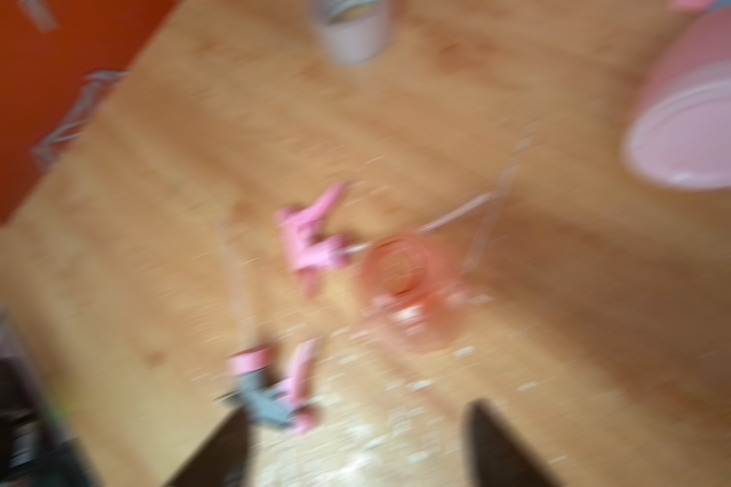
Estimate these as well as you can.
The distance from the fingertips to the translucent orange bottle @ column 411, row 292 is 0.070 m.
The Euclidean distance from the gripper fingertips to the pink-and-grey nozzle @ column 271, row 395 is 0.196 m.
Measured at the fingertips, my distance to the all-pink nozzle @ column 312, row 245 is 0.204 m.
